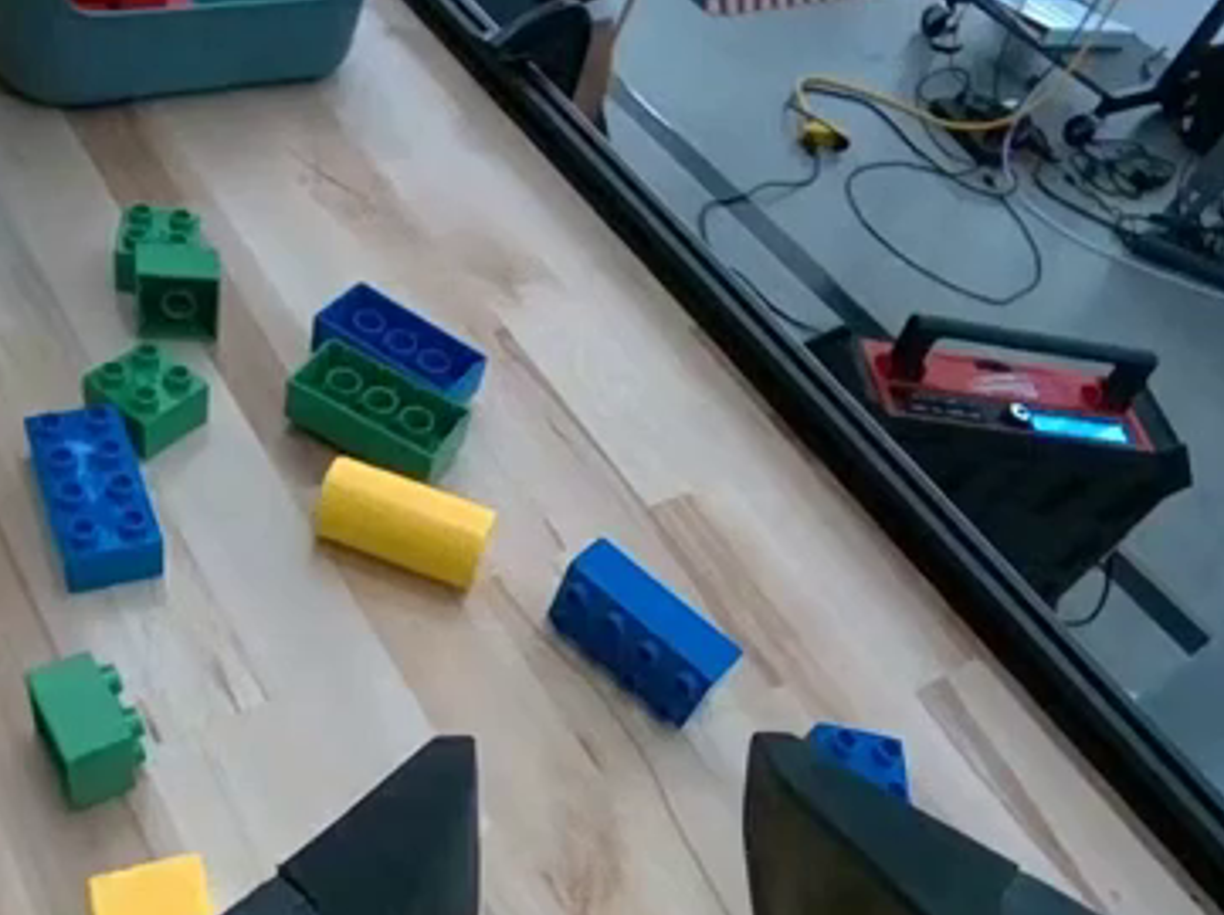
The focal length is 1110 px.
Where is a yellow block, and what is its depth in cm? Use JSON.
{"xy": [398, 520], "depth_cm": 38.4}
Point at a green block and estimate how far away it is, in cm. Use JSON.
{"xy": [361, 404], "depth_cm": 42.3}
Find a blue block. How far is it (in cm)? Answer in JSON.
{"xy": [625, 621], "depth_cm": 37.5}
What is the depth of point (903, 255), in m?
2.44
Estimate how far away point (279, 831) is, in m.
0.33
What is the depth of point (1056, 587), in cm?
160.7
